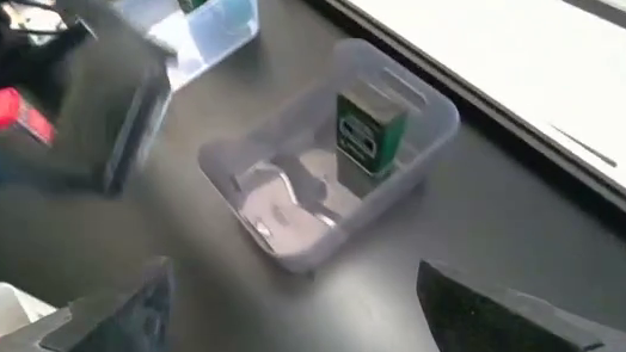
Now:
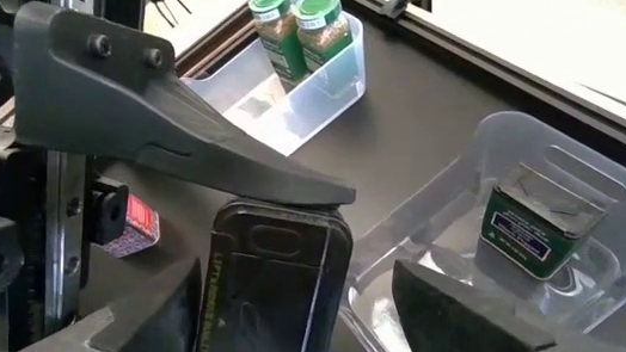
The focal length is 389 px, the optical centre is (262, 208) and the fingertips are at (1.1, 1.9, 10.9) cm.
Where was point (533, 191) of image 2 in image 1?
[361, 94]
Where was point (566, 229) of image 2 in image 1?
[380, 121]
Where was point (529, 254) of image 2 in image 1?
[365, 153]
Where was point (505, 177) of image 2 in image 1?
[346, 85]
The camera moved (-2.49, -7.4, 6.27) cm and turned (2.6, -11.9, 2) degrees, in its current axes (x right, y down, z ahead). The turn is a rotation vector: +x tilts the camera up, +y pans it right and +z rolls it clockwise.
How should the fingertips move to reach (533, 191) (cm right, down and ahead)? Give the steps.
Same point in image 1: (361, 94)
Lens distortion: small
With the camera's turn undone = (361, 94) rotated by (-2.6, 11.9, -2) degrees = (447, 100)
Disparity in y = 100 - 191 = -91 px
Pixels from centre = 100 - 208 = -108 px
Depth = (focal length * move down - pixels from centre * move ahead) / disparity = (389 * (-7.4) - (-108) * 6.27) / (-91) = (-2878.6 - (-677.16)) / (-91) = -2201.44 / (-91) = 24.2 cm
Right of the camera = (x - centre x) * depth / focal length = (533 - 262) * 24.2 / 389 = 16.9 cm
Down from the camera = (y - centre y) * depth / focal length = (191 - 208) * 24.2 / 389 = -1.1 cm
From the fingertips = (right, down, depth) - fingertips = (16.9, -1.1, 24.2) - (1.1, 1.9, 10.9) = (15.8, -3.0, 13.3) cm
Would the fingertips close on that exact spot? no
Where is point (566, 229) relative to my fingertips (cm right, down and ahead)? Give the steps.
Same point in image 1: (380, 121)
Lens distortion: small
With the camera's turn undone = (380, 121) rotated by (-2.6, 11.9, -2) degrees = (471, 127)
Disparity in y = 127 - 229 = -102 px
Pixels from centre = 127 - 208 = -81 px
Depth = (focal length * move down - pixels from centre * move ahead) / disparity = (389 * (-7.4) - (-81) * 6.27) / (-102) = (-2878.6 - (-507.87)) / (-102) = -2370.73 / (-102) = 23.2 cm
Right of the camera: about 18.4 cm
Down from the camera: about 1.3 cm
From the fingertips = (right, down, depth) - fingertips = (18.4, 1.3, 23.2) - (1.1, 1.9, 10.9) = (17.3, -0.6, 12.3) cm
Would the fingertips close on that exact spot? no
